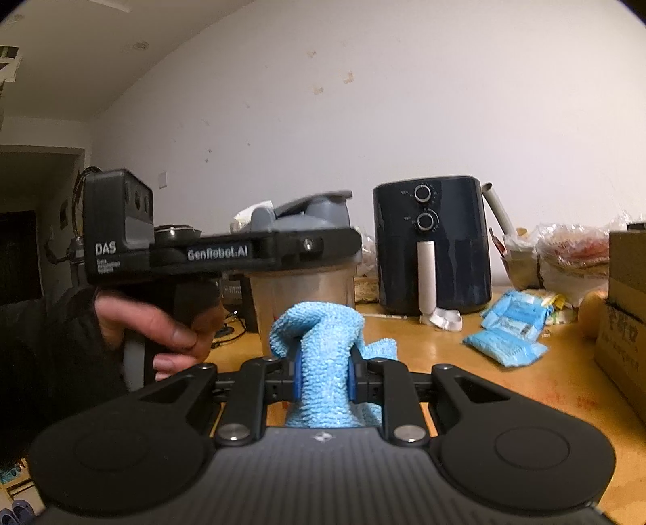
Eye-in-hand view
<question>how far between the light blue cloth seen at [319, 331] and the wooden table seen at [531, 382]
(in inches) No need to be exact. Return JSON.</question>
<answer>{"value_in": 12}</answer>
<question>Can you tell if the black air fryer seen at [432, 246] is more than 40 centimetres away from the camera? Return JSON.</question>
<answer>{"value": true}</answer>
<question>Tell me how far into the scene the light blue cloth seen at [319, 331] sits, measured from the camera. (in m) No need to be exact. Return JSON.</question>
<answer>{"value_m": 0.11}</answer>
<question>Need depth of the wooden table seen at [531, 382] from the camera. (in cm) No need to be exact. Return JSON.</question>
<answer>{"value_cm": 27}</answer>
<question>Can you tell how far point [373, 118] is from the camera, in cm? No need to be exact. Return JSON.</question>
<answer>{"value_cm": 103}</answer>
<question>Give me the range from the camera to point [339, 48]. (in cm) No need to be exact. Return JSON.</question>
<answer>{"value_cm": 104}</answer>
